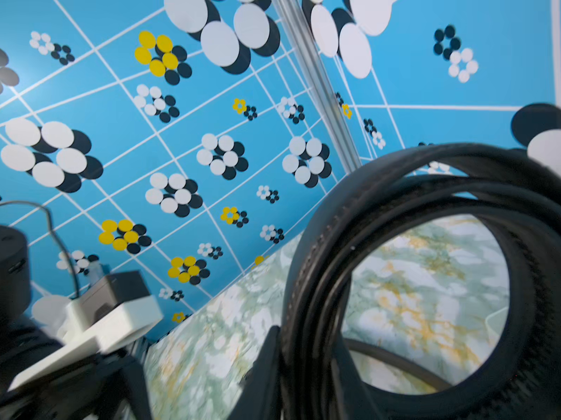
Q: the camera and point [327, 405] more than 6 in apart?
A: No
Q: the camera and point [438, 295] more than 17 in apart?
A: No
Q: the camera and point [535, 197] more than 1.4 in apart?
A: Yes
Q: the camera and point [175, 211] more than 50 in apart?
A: No
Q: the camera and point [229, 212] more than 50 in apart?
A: No
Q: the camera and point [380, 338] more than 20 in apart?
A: No
